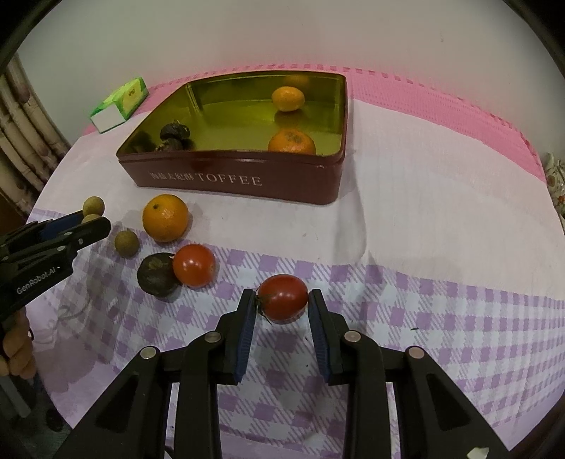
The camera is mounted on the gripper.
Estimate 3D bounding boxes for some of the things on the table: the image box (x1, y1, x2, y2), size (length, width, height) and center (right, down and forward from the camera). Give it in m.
- dark green round fruit: [137, 252, 180, 298]; [0.034, 0.029, 0.025]; [-0.091, 0.037, 0.143] m

